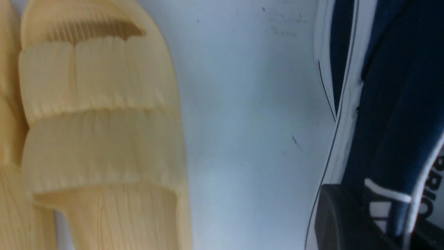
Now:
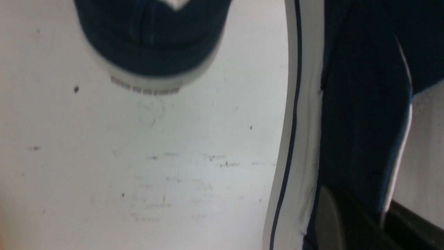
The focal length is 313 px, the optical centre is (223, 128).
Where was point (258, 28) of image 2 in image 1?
out of view
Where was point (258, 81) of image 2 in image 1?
out of view
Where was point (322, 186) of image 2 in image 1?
on the gripper
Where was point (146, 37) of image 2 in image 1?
out of view
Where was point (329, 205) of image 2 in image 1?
on the gripper
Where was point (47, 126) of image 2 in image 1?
out of view
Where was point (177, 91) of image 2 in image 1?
out of view
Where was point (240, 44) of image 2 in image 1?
out of view
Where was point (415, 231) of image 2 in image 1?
on the gripper
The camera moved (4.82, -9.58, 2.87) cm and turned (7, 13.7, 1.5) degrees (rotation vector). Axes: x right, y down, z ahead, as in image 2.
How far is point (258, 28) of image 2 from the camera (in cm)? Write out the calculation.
In image 1: out of view, so can't triangulate
Estimated depth ≈ 26.4 cm
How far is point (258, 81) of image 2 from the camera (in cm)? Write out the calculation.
In image 1: out of view, so can't triangulate
Estimated depth ≈ 26.1 cm
